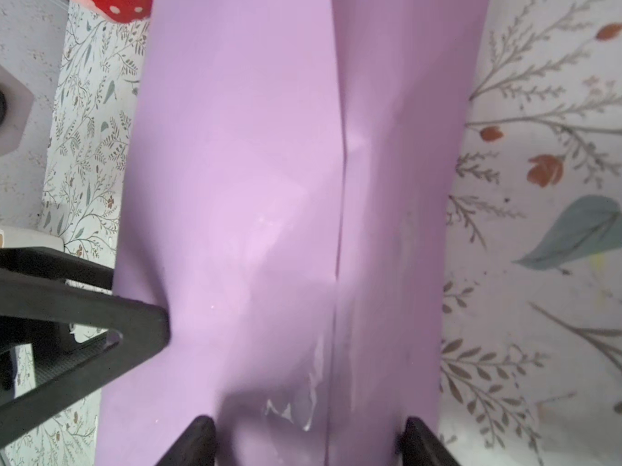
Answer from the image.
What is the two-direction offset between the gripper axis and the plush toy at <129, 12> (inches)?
7 left / 6 up

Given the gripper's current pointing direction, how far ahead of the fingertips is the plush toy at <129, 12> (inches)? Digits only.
12

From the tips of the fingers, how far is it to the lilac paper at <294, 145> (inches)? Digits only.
3

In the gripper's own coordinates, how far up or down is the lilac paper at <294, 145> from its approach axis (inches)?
3 up

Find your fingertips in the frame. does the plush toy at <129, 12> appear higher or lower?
higher

